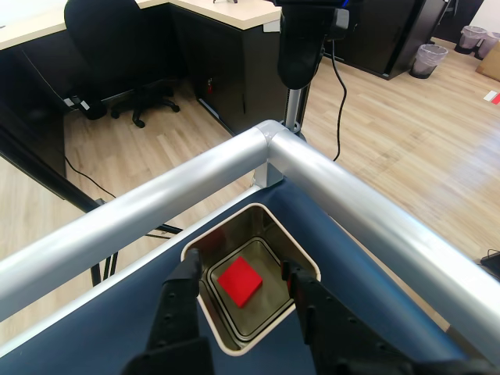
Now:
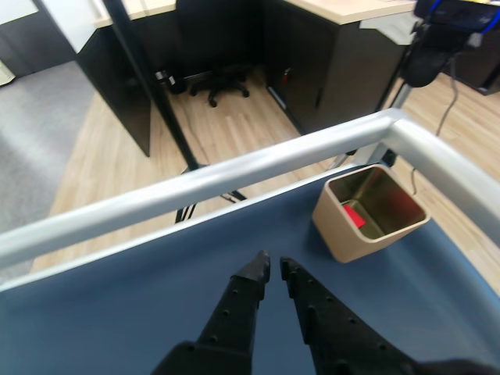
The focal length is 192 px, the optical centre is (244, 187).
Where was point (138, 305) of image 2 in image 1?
out of view
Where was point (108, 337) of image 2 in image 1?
out of view
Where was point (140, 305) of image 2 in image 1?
out of view
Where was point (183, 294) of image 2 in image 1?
out of view
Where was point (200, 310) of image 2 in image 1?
out of view
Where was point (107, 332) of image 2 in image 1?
out of view
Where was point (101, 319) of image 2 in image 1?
out of view
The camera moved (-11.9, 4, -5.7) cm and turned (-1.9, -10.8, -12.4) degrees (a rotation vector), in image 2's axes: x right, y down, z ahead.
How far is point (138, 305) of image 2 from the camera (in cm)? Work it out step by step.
Match in image 1: out of view, so can't triangulate
Estimated depth ≈ 26.1 cm
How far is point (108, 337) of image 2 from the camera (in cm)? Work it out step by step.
Match in image 1: out of view, so can't triangulate
Estimated depth ≈ 24.6 cm
